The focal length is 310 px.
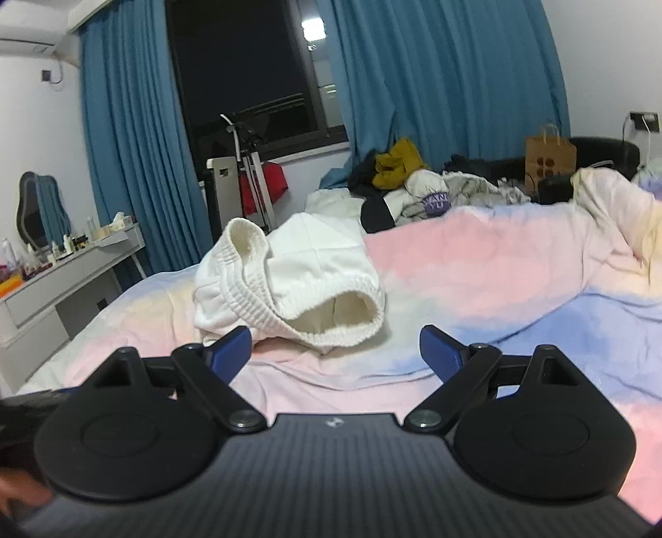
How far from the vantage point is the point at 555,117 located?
1403mm

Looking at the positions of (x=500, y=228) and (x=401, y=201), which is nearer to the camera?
(x=500, y=228)

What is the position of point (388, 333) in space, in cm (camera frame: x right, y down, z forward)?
(6.6, 9.7, 39.3)

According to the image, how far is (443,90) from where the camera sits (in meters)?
1.419

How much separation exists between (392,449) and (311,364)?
13.00 inches

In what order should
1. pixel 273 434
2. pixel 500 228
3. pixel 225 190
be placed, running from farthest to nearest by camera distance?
pixel 225 190
pixel 500 228
pixel 273 434

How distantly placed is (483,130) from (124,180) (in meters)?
2.284

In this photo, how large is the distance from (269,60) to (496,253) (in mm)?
1757

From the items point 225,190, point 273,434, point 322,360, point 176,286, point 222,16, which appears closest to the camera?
point 273,434

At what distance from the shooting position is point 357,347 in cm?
38.3

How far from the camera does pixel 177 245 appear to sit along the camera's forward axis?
1.791 metres

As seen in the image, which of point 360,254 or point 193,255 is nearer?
point 360,254

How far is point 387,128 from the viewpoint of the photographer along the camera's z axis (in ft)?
4.825

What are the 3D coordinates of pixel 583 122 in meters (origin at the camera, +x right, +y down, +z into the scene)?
(1.458, -0.813, 1.256)

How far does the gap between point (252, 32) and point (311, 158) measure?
0.953 meters

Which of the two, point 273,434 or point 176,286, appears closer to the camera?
point 273,434

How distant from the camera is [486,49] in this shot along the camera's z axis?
1300 mm

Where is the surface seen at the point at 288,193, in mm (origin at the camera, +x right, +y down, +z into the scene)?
(-279, -380, 1716)

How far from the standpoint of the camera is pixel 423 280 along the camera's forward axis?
1.570ft

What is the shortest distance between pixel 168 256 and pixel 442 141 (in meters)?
1.833

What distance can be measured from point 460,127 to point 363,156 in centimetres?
58.7

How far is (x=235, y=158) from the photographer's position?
4.103 feet

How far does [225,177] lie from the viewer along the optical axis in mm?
1110
